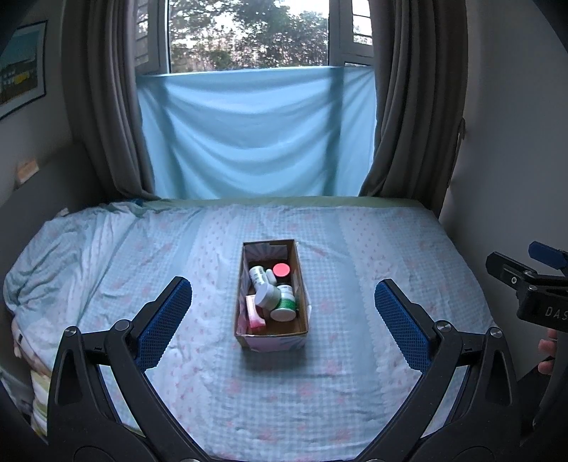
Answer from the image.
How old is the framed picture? Can't tell from the photo
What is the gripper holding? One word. Nothing
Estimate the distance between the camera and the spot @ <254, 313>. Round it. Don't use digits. fifty-seven centimetres
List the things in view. Bed, open box of containers, curtains, blue cloth, window, framed picture, gripper, part of a hand
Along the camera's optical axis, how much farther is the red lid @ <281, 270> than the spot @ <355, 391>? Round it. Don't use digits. twenty-nine centimetres
